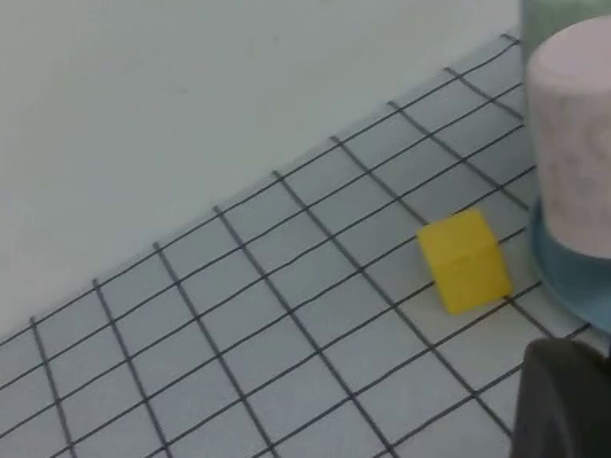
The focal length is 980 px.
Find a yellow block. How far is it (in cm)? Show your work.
Pixel: (462, 251)
Endpoints: (449, 219), (482, 303)
Span in pixels = √((482 - 449)² + (303 - 219)²) = 90 px
Actual span ≈ 5.1 cm
Distance from the camera = focal length × actual span / span in pixels = 980 × 5.1 / 90 = 55.5 cm
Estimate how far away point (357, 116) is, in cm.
77.7
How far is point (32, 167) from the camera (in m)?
0.697
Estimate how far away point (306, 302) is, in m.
0.627
